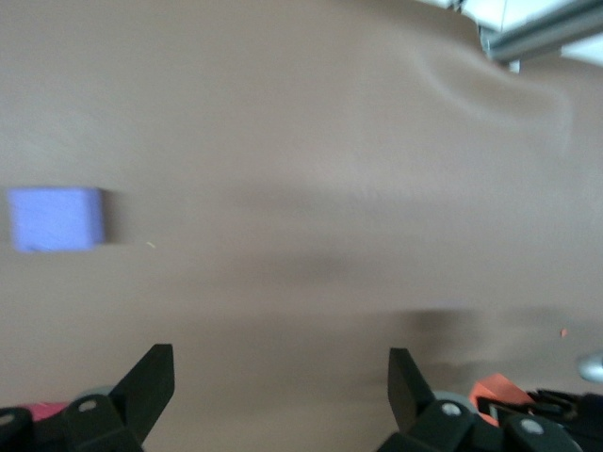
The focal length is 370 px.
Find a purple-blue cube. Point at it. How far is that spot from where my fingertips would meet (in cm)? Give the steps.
Where the fingertips would meet: pixel (281, 368), depth ≈ 16.4 cm
Purple-blue cube: pixel (55, 218), depth ≈ 34.1 cm
Forward = object depth − fingertip depth = 34.1 − 16.4 = 17.7 cm
Right of the fingertips ≈ -22.5 cm
Down from the fingertips ≈ -7.3 cm
Straight-line distance = √(forward² + right² + down²) = √(17.7² + (-22.5)² + (-7.3)²) = 29.5 cm
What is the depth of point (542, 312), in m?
0.643
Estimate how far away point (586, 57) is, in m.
0.585
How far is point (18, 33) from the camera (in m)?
0.362
